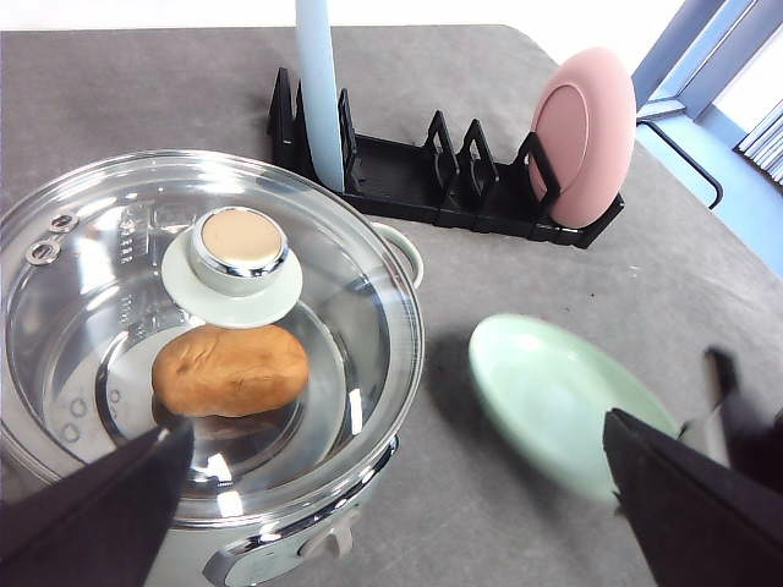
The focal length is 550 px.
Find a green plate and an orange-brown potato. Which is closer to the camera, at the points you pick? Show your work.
Green plate: pixel (547, 385), depth ≈ 51.9 cm
Orange-brown potato: pixel (213, 372), depth ≈ 33.9 cm
Depths: 33.9 < 51.9
Closer to the camera: orange-brown potato
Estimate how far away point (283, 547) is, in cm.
28.3
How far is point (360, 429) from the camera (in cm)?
31.9
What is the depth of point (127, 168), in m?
0.344
